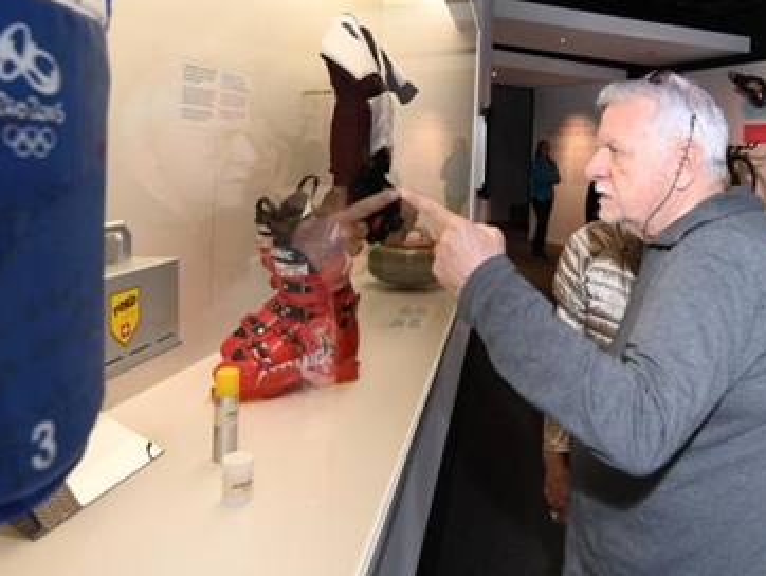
Give me the direct distance from the point at (695, 142) to the red ski boot at pixel (293, 331). Measure in m.

1.16

Give me the direct distance from the point at (682, 384) to the point at (22, 219). Measure in m.

1.14

how far away is the red ski boot at pixel (293, 331) from the camera in this shot
Measure in m.

2.26

How far away from the viewer does the point at (682, 384) sit (m)?

1.60

How far does the point at (362, 102) lie from the point of view of this shot (m)?

2.47

Is it the case that the point at (22, 219) lies farther from the camera than the point at (695, 142)? True or false?

False.

